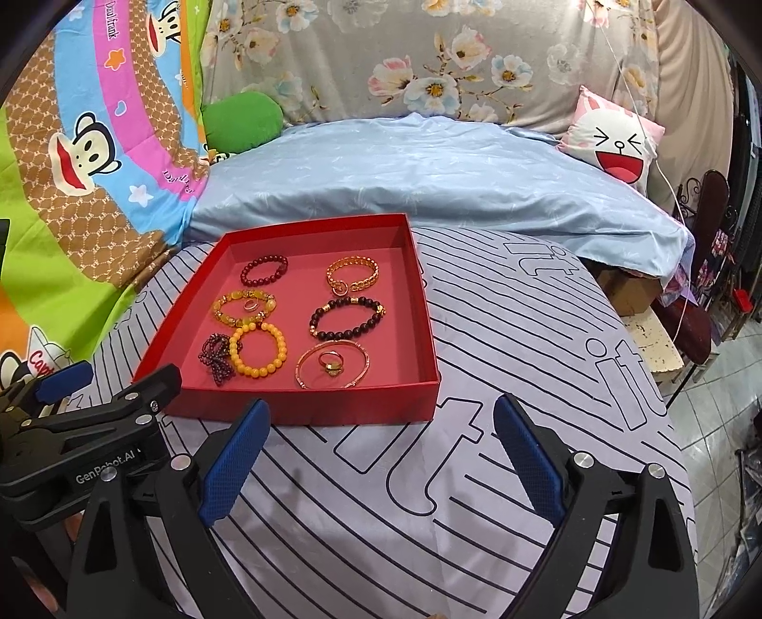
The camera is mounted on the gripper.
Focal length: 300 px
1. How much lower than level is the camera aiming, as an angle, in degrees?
43°
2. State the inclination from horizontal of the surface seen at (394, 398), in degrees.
90°
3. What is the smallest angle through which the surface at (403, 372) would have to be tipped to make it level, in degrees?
2°
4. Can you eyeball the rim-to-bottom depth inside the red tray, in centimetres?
5 cm
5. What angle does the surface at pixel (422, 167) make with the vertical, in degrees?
88°
